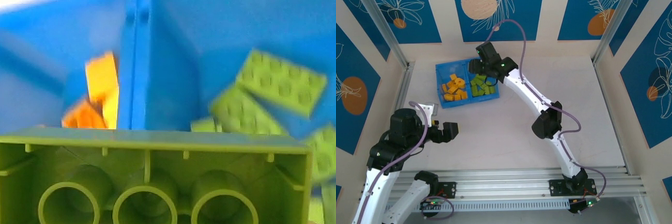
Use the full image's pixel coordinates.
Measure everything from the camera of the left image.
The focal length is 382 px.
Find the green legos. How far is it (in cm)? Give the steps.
Position in the image: (281, 81)
Edge pixels: (242, 67), (320, 98)
Size in pixels = √((320 - 242)² + (98 - 67)²) = 84 px
Actual size ≈ 6.4 cm
Depth = focal length · actual size / size in pixels = 382 · 6.4 / 84 = 29.1 cm
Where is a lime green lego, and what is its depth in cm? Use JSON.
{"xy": [148, 216], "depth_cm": 8.5}
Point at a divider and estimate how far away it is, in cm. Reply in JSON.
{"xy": [136, 46], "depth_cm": 25.9}
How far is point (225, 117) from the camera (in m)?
0.315
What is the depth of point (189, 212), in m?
0.079
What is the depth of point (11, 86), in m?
0.345
